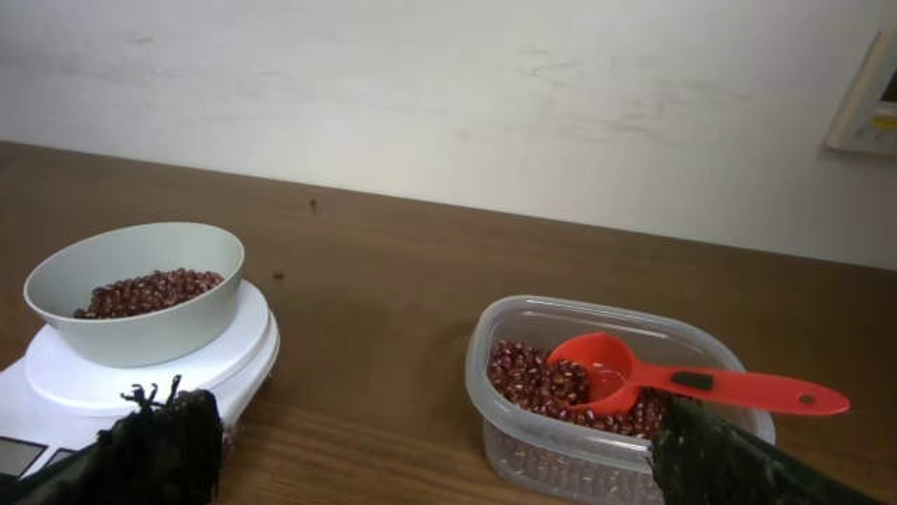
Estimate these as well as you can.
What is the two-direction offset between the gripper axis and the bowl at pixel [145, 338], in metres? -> To center the bowl at pixel [145, 338] on the tool axis, the gripper moves 0.171 m to the left and 0.080 m down.
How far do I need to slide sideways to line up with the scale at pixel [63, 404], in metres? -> About 0.217 m to the left.
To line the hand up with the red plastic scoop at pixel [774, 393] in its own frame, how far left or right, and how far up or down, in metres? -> Shift 0.162 m to the right and 0.085 m down.
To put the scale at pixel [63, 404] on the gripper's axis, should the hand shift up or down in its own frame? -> In the tool frame, pointing straight at the scale at pixel [63, 404] requires the gripper to move down.
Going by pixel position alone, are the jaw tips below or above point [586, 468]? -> In the camera image, the jaw tips are above point [586, 468].
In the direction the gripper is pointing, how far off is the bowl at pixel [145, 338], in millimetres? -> 140 mm along the approach axis.
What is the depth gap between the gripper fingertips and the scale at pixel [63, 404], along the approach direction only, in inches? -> 4.8 in.
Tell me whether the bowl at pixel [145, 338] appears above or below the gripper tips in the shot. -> In the shot, the bowl at pixel [145, 338] is above the gripper tips.
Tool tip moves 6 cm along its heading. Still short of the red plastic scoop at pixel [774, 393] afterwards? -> Yes
